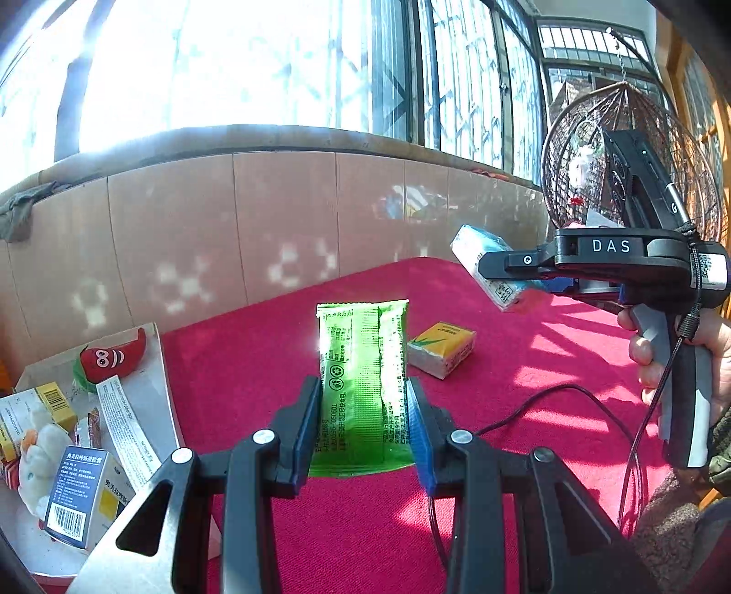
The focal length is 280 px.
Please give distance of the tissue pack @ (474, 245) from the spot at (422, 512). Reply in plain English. 190 mm or so.
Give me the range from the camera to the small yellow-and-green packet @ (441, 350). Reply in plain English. 274 mm from the camera.
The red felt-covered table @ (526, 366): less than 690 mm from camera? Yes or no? Yes
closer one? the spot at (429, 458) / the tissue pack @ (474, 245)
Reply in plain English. The spot at (429, 458) is closest.
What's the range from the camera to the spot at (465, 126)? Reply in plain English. Its depth is about 1078 mm.
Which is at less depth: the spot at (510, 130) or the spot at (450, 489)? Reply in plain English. the spot at (450, 489)
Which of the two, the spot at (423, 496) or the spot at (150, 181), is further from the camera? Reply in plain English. The spot at (150, 181) sits farther back.
